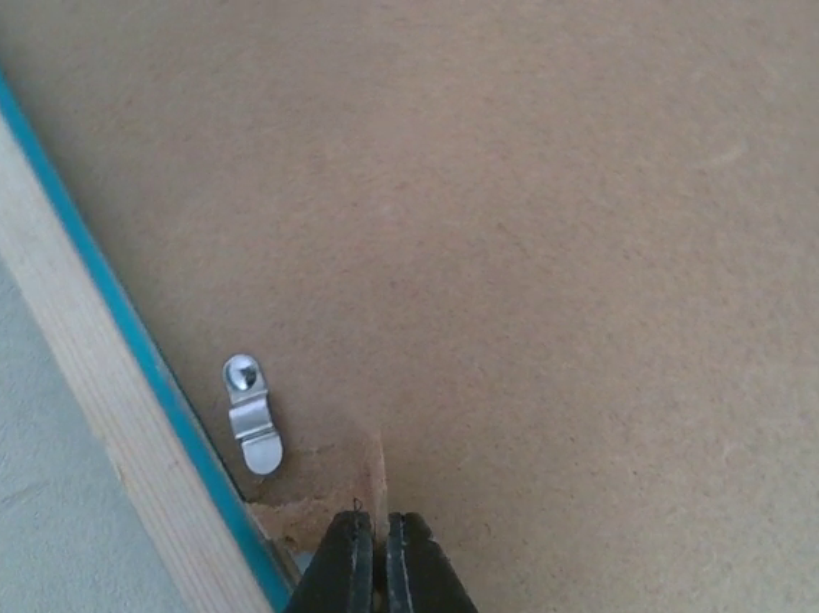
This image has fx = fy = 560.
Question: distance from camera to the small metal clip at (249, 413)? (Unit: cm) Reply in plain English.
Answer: Relative to the camera, the small metal clip at (249, 413) sits at a depth of 10.8 centimeters.

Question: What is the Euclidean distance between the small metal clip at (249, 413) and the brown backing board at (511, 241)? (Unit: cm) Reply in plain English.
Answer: A straight line from the small metal clip at (249, 413) to the brown backing board at (511, 241) would be 6.2 centimeters long.

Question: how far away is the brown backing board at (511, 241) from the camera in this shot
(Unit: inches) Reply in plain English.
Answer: The distance from the camera to the brown backing board at (511, 241) is 4.5 inches.

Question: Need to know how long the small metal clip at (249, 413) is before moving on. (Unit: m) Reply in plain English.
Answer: In the real world, the longest dimension of the small metal clip at (249, 413) is about 0.024 meters.

